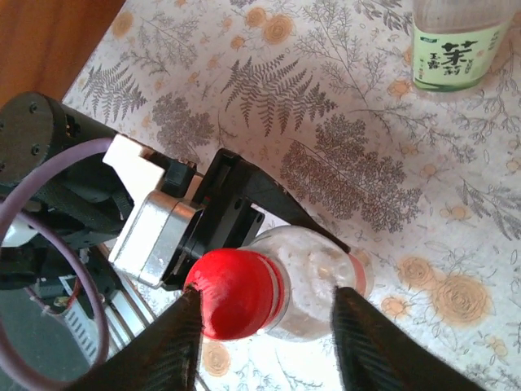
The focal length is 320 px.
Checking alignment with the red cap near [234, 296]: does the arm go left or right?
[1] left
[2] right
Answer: 1
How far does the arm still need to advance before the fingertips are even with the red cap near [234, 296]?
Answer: 0.5 centimeters
